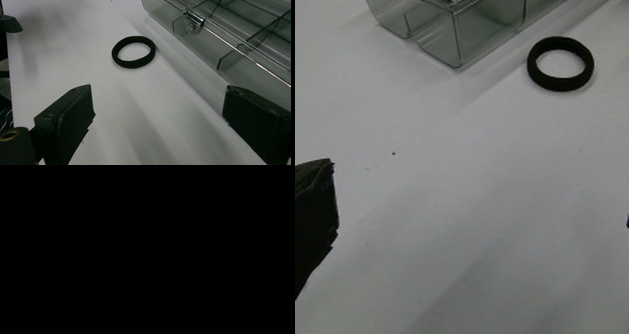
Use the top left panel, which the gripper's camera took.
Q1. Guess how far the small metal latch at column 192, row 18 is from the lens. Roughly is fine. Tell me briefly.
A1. Around 4 inches.

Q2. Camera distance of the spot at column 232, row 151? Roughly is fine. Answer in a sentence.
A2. The depth is 4 inches.

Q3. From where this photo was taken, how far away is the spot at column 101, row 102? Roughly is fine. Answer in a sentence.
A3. That's 6 inches.

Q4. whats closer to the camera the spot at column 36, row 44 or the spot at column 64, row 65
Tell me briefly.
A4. Should be the spot at column 64, row 65.

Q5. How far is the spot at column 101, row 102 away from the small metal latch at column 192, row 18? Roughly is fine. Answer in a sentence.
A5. That's roughly 4 inches.

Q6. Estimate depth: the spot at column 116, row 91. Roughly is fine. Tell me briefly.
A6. Around 6 inches.

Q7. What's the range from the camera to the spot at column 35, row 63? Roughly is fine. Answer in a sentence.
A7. It's roughly 8 inches from the lens.

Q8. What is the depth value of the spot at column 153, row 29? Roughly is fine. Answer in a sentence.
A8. I'd say 7 inches.

